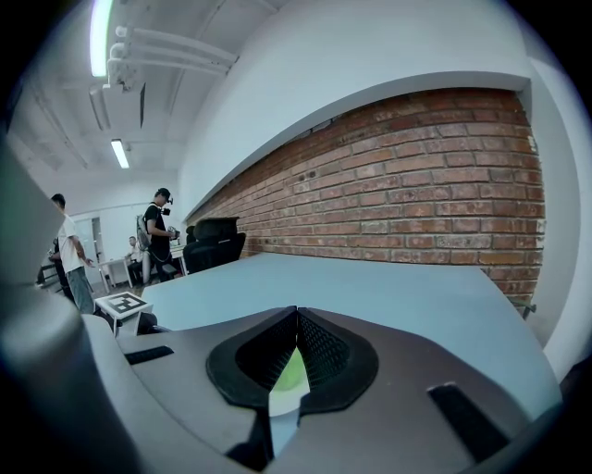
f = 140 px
So how far away from us is the spot at (380, 148) in this picture? (Unit: millimetres) 444
depth of the spot at (295, 210) relative to the spot at (255, 305), how much more
(Unit: millimetres) 426
Estimate the distance from the camera to the spot at (396, 234). (Unit: millimetres) 467
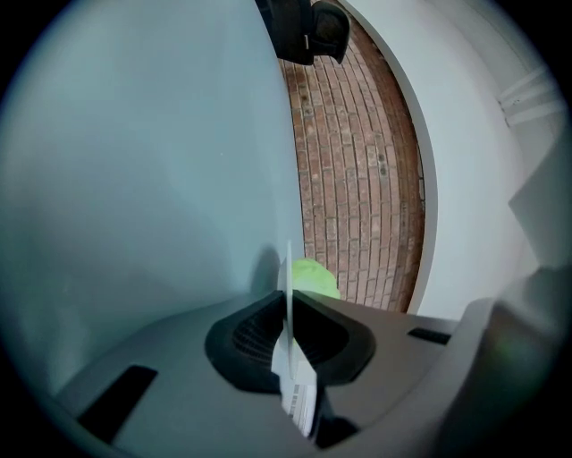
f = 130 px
So how far away from us is the spot at (397, 215) in this picture? (Unit: millimetres) 569
Estimate the distance from the camera to the spot at (314, 130). (Unit: millimetres) 577
